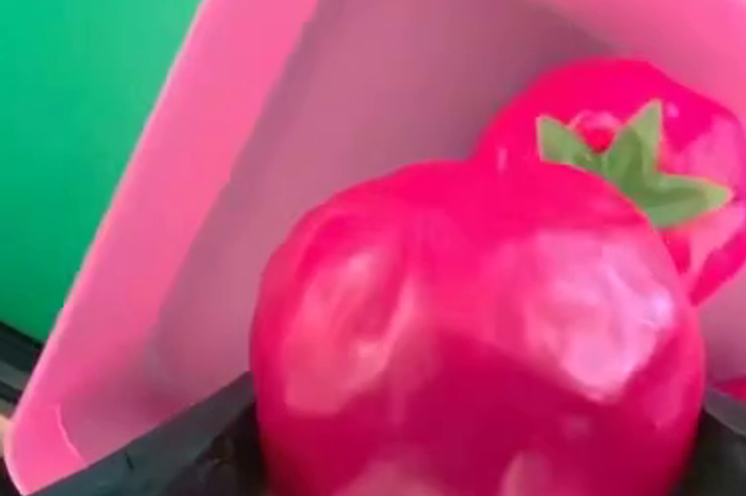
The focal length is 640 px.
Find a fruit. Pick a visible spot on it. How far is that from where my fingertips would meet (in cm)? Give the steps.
Where the fingertips would meet: pixel (446, 402), depth ≈ 11.0 cm
Fruit: pixel (475, 344), depth ≈ 7.6 cm
Forward = object depth - fingertip depth = 7.6 - 11.0 = -3.4 cm
Right of the fingertips ≈ 0.0 cm
Down from the fingertips ≈ -1.3 cm
Straight-line distance = √(forward² + right² + down²) = √((-3.4)² + 0.0² + (-1.3)²) = 3.6 cm
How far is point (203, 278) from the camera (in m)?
0.210
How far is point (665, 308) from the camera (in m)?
0.079
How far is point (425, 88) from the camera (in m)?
0.195
